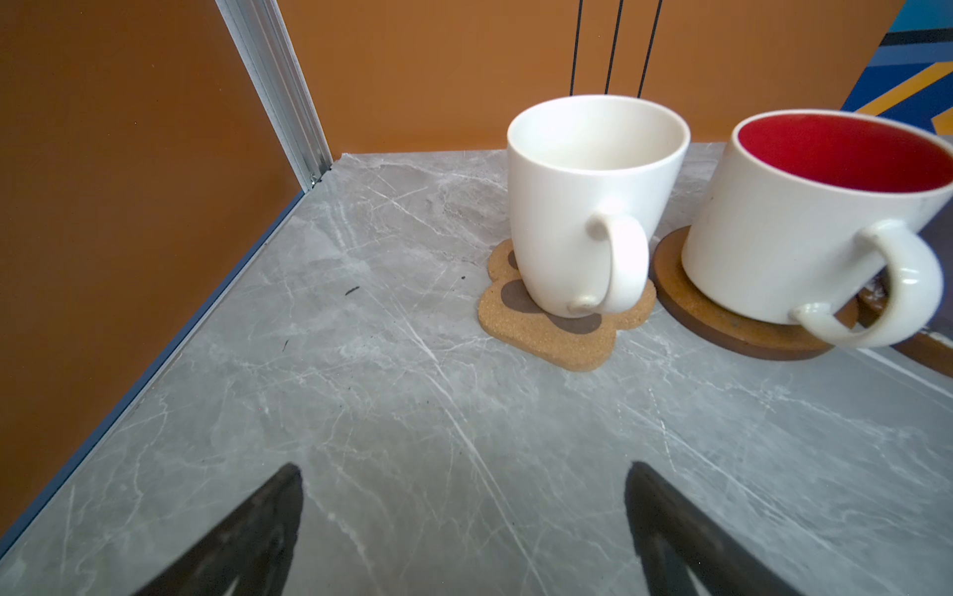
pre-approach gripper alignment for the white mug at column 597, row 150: Right: 8.1 cm and up: 6.9 cm
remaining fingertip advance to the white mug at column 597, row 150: 14.8 cm
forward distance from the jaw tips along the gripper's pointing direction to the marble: 5.9 cm
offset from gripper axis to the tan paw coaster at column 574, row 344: Right: 6.9 cm and down: 3.0 cm
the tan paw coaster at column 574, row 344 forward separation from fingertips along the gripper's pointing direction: 10.6 cm
